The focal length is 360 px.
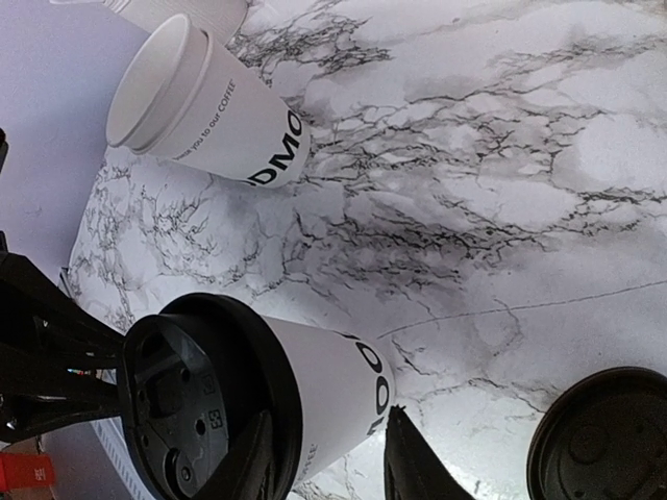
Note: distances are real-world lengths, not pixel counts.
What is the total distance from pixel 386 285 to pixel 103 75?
66.0 cm

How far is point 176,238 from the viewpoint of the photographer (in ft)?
1.11

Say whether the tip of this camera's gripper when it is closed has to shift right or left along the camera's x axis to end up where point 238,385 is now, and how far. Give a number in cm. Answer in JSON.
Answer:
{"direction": "left", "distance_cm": 2.6}

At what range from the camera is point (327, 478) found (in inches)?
7.58

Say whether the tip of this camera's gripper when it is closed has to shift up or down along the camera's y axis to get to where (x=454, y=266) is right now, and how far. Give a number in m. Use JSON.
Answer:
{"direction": "up", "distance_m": 0.042}

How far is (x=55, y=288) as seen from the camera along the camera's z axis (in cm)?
13.3

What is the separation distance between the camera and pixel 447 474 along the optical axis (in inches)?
2.43

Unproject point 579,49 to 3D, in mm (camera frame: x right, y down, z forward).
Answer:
(154, -119, 156)

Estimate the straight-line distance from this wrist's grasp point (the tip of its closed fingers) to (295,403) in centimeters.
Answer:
1.4

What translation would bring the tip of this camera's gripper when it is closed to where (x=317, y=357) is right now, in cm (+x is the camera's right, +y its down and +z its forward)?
(-0.4, -1.1, 3.3)

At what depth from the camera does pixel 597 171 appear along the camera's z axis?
145 millimetres

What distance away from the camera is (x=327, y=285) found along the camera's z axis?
225mm

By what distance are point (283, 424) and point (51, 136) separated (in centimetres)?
69.3

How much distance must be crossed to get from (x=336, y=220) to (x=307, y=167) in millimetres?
51

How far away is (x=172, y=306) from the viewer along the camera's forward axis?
0.13 m

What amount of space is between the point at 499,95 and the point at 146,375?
22.9 centimetres

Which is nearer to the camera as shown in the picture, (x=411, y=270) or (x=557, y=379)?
(x=557, y=379)

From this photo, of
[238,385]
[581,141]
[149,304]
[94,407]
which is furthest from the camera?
[149,304]

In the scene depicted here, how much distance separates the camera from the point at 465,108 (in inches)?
7.69

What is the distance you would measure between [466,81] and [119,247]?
0.44 m

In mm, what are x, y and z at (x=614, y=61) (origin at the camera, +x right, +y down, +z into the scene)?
(168, -107, 142)

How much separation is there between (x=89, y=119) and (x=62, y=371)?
62.3 centimetres

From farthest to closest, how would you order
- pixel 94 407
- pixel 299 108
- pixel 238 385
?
pixel 299 108 > pixel 94 407 > pixel 238 385

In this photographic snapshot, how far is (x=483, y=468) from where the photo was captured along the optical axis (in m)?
0.15

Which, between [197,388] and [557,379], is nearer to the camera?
[197,388]

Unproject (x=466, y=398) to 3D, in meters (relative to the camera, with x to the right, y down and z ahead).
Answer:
(0.072, 0.077, 0.162)
